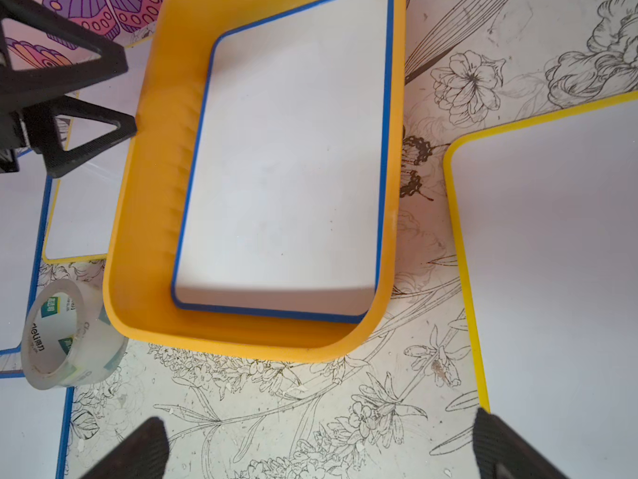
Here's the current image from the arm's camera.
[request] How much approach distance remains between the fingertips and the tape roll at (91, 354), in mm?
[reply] 179
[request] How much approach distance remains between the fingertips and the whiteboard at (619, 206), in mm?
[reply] 135
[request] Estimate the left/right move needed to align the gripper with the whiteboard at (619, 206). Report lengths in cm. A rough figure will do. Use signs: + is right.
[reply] 19
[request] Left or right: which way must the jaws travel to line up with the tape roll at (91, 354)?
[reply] left
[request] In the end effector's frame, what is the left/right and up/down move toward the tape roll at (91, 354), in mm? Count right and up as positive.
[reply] -232, -137
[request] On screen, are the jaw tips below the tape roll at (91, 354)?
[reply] yes
